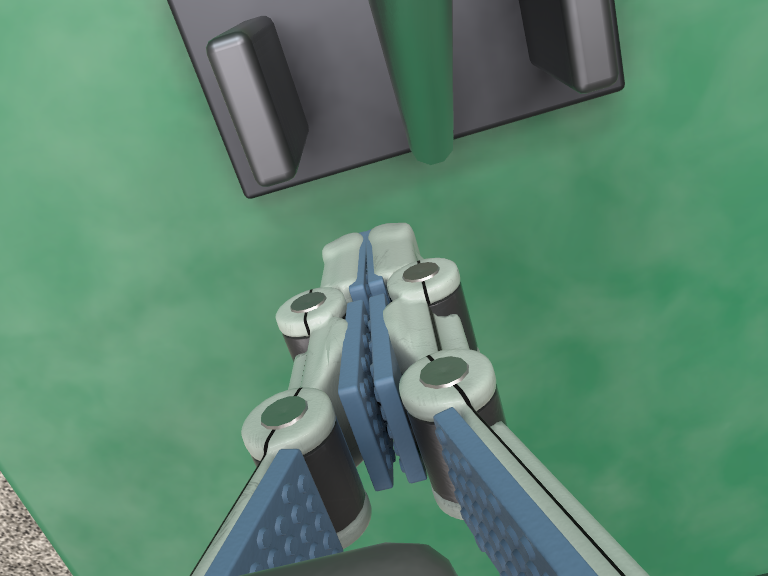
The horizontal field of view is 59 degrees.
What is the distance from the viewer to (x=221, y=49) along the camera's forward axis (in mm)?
210

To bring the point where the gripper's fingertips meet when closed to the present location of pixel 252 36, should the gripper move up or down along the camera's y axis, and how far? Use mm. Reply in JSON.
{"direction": "up", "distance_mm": 83}

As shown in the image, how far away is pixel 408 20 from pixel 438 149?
0.12 meters

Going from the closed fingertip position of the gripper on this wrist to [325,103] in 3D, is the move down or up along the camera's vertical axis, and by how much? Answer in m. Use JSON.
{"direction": "up", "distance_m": 0.079}

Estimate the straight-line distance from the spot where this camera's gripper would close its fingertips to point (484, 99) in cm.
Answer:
14.5

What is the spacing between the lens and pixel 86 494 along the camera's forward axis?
38.7cm

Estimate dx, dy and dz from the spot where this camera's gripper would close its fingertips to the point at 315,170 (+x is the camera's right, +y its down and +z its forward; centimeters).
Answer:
(-2.8, -5.4, 12.3)

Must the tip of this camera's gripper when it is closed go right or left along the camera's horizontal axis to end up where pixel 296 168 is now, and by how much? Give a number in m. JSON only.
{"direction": "left", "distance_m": 0.028}

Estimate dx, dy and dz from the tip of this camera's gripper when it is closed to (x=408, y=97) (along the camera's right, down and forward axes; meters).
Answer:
(0.008, -0.056, 0.017)

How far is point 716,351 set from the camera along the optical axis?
1.179ft

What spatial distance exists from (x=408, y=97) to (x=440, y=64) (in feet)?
0.08

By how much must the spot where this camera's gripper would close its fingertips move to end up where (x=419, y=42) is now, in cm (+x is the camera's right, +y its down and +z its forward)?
(0.9, -5.6, -2.4)

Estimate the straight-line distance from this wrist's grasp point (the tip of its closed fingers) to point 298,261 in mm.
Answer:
162

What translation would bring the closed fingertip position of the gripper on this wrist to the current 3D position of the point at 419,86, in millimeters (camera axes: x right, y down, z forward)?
(10, -55, 4)

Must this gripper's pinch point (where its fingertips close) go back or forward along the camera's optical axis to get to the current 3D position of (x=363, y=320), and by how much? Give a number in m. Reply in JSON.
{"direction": "back", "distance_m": 0.031}

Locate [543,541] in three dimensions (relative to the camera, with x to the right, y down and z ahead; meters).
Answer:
(0.018, 0.029, 0.078)

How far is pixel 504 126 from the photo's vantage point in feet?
1.00

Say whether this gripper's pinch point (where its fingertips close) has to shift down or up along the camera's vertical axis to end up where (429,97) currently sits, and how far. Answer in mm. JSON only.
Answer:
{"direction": "up", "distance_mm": 55}

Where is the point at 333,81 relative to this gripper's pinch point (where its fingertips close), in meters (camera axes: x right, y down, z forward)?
(-0.019, -0.087, 0.107)
